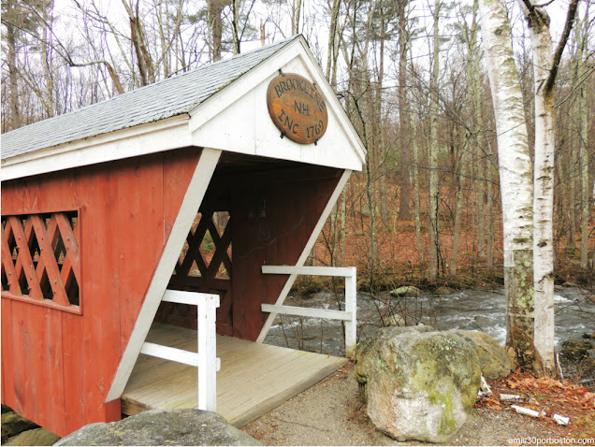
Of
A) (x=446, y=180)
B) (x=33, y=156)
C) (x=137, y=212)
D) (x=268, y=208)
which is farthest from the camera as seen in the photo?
(x=446, y=180)

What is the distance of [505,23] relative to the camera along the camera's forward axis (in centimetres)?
410

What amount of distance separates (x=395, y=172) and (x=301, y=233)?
13.0m

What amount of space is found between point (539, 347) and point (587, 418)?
95 cm

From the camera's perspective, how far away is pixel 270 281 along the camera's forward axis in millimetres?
4763

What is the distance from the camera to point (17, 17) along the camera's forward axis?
12.3 m

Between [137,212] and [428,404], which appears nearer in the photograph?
[428,404]

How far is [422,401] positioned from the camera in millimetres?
2570

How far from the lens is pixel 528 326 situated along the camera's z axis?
12.7ft

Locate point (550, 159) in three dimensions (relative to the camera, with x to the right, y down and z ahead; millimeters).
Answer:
(2278, -577, 3627)

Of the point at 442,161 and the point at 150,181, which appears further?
the point at 442,161

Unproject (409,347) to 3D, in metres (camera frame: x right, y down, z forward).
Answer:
(0.76, 0.84, 2.73)

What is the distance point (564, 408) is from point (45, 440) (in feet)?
20.7

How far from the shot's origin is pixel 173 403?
3217mm

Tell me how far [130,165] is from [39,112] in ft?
59.4

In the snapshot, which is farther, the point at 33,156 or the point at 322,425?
the point at 33,156

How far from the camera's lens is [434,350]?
2.73m

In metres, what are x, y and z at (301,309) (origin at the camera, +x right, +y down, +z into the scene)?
(0.05, 0.95, 4.48)

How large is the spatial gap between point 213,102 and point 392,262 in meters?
9.93

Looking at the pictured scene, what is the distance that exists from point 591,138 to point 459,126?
5363mm

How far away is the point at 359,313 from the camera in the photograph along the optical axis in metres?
8.84

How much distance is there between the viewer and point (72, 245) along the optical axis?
12.1 ft

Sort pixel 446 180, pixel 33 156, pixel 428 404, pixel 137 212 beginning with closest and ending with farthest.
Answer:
1. pixel 428 404
2. pixel 137 212
3. pixel 33 156
4. pixel 446 180
